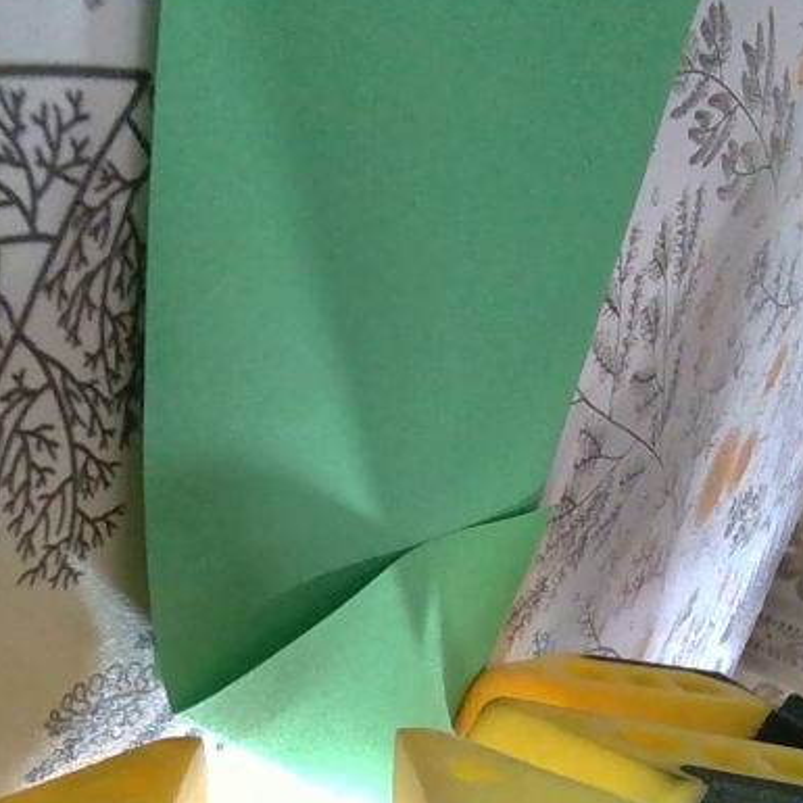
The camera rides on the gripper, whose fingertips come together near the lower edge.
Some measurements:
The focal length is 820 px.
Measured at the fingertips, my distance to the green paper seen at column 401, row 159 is 7.0 centimeters.
